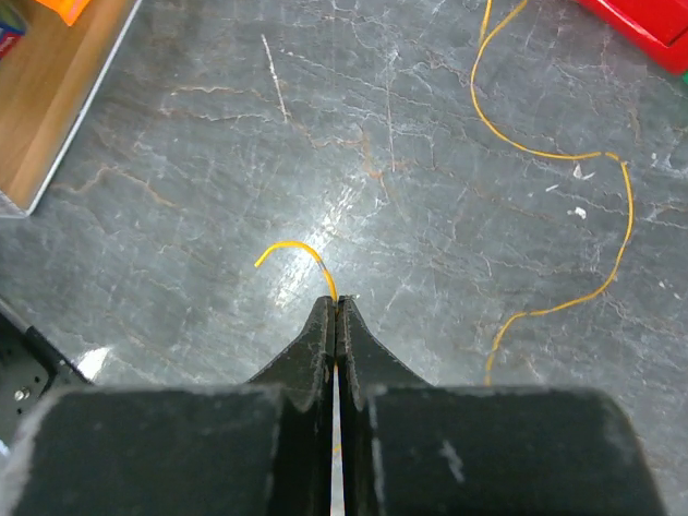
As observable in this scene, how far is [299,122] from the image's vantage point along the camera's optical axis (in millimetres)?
313

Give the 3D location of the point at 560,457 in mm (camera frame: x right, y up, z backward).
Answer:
(16, -15, -31)

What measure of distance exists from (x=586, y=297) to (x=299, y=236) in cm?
19.8

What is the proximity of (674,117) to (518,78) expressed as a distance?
9.2 centimetres

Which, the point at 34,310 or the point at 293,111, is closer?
the point at 293,111

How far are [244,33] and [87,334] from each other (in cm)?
29.2

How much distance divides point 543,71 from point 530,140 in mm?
43

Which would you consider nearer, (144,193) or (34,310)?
(144,193)

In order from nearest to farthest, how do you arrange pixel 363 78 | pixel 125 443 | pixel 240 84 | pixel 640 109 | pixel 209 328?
pixel 125 443
pixel 640 109
pixel 363 78
pixel 240 84
pixel 209 328

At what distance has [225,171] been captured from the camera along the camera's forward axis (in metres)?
0.332

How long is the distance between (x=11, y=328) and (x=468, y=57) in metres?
0.459

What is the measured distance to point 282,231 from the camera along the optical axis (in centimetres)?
32.2

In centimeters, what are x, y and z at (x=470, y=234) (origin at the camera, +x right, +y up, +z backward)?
(8.5, 1.6, -28.6)

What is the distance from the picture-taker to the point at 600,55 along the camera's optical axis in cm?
25.9

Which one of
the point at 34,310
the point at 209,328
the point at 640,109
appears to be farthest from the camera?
the point at 34,310

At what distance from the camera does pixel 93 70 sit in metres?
0.349

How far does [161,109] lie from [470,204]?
254 millimetres

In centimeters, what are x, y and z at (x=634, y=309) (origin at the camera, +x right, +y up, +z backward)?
(18.0, -3.2, -26.3)

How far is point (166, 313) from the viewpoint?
35.5 centimetres

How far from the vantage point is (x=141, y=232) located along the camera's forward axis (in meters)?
0.357

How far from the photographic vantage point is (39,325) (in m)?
0.394

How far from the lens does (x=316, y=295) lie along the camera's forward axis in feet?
1.045

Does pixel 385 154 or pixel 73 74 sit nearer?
pixel 385 154
